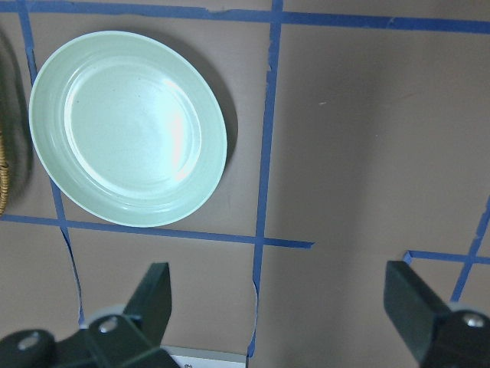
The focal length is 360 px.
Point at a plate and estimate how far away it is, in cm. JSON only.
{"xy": [129, 128], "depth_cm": 36.8}
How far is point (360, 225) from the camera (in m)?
0.398
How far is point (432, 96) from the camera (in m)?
0.334
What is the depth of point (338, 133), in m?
0.357
